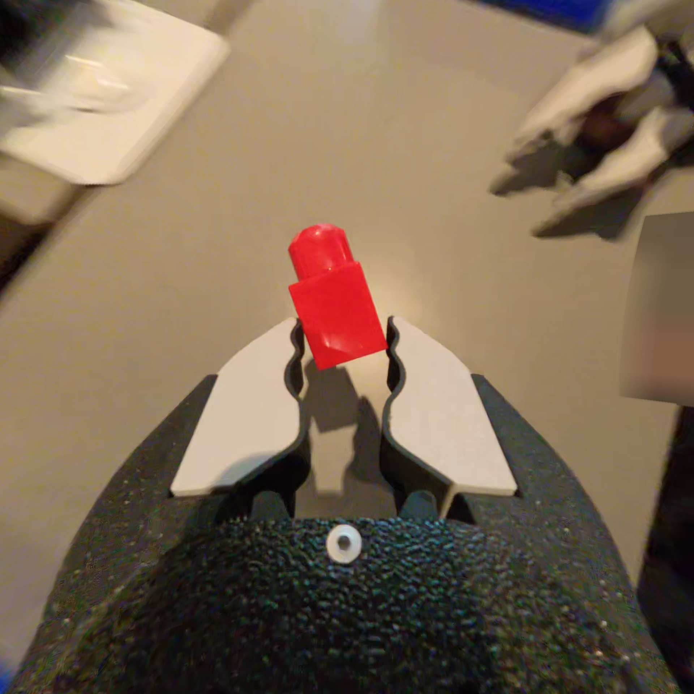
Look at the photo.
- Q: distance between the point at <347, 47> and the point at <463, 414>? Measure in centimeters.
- approximately 44.4 cm
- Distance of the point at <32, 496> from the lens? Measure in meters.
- approximately 0.228 m
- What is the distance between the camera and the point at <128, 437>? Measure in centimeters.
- approximately 23.9 cm
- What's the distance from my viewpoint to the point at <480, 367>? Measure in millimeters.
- approximately 257 mm
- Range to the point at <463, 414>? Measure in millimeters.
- approximately 81 mm
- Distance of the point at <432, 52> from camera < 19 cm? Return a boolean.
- false
